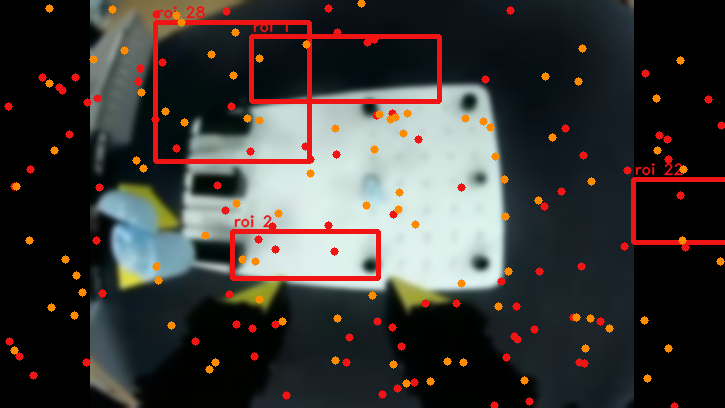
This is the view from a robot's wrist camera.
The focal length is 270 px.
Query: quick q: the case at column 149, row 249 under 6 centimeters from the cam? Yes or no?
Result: no
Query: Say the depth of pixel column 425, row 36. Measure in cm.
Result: 21.2
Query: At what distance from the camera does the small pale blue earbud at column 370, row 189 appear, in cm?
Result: 19.5
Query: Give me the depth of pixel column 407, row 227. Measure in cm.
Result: 19.9
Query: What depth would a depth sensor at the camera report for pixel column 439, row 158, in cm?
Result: 19.9
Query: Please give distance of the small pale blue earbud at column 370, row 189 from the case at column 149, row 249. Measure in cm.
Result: 14.8
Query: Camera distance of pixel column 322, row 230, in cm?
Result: 21.1
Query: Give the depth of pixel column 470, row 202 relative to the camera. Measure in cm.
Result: 19.2
